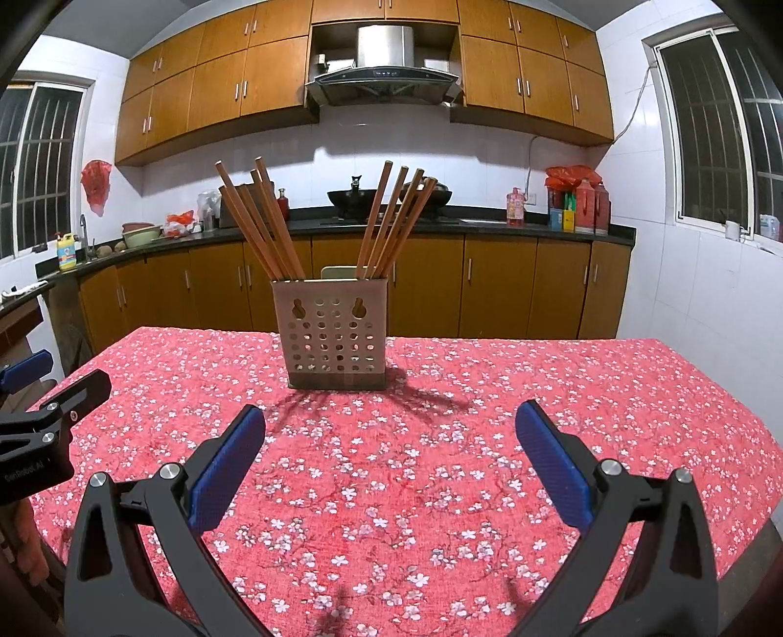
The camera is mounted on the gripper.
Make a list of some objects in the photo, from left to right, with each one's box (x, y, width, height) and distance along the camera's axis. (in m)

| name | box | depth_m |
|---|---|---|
| wooden cabinet | [147, 250, 53, 78] | 1.493 |
| wooden cabinet | [189, 243, 63, 88] | 1.472 |
| beige perforated utensil holder | [272, 279, 116, 111] | 0.347 |
| stainless steel range hood | [307, 25, 154, 81] | 1.223 |
| wooden cabinet | [388, 236, 76, 102] | 1.518 |
| wooden cabinet | [459, 237, 78, 102] | 1.529 |
| wooden cabinet | [527, 239, 64, 100] | 1.494 |
| wooden cabinet | [578, 241, 53, 98] | 1.484 |

